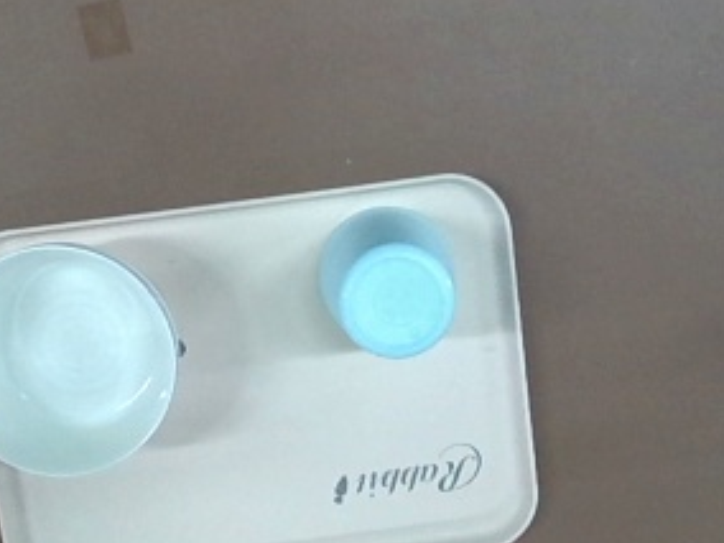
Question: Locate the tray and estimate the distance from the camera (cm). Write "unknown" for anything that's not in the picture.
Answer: 279,508, 57.6 cm

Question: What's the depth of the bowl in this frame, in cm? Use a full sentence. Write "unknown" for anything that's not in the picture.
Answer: The depth of the bowl is 53.9 cm.

